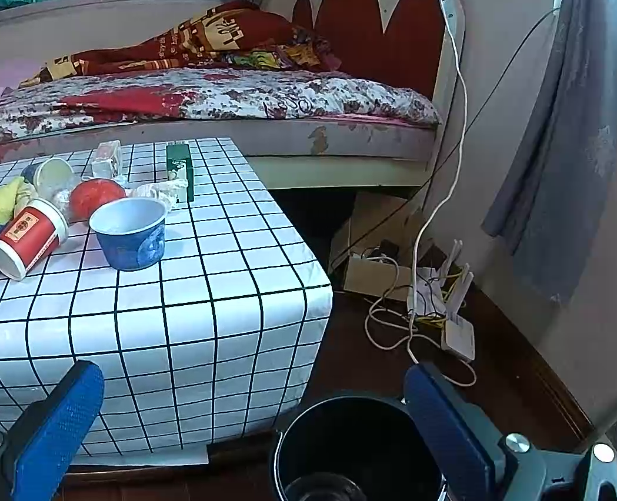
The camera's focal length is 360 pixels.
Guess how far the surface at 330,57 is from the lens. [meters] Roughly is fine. 1.51 m
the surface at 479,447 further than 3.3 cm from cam yes
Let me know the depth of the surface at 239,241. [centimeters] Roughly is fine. 41 cm
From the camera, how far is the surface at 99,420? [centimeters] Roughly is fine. 33 cm
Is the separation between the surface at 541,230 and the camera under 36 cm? no
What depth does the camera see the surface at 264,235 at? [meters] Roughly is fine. 0.43 m
